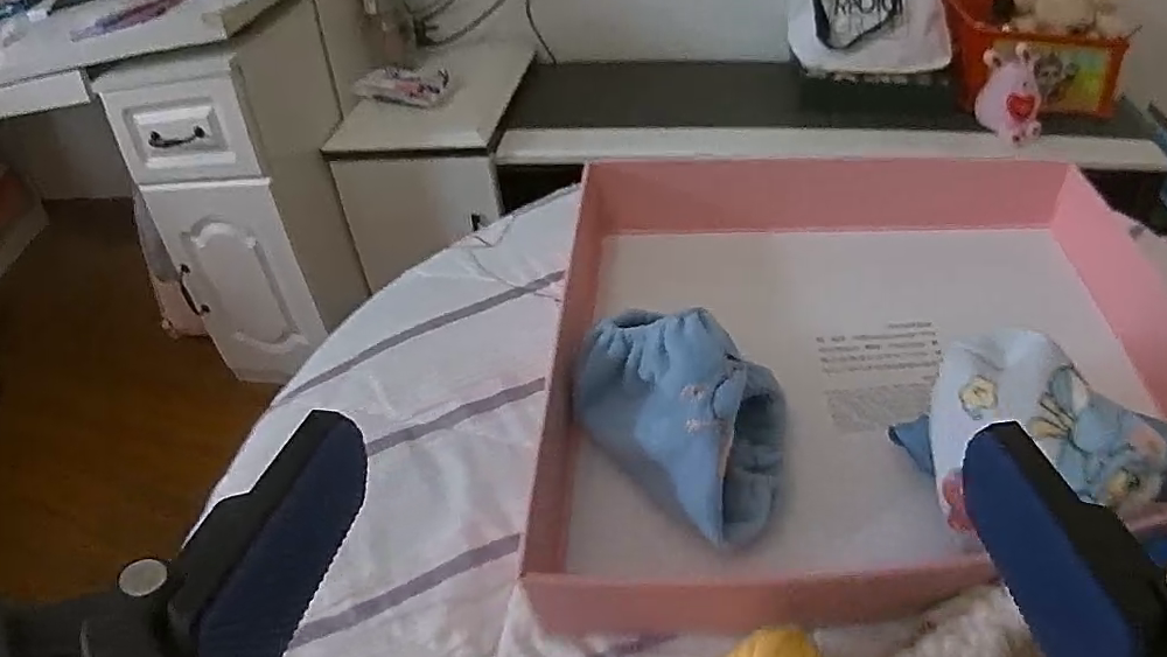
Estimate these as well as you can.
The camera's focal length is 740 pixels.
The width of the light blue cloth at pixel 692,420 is 7 centimetres.
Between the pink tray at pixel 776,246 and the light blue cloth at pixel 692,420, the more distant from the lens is the pink tray.
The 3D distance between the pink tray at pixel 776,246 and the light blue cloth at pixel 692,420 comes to 17 centimetres.
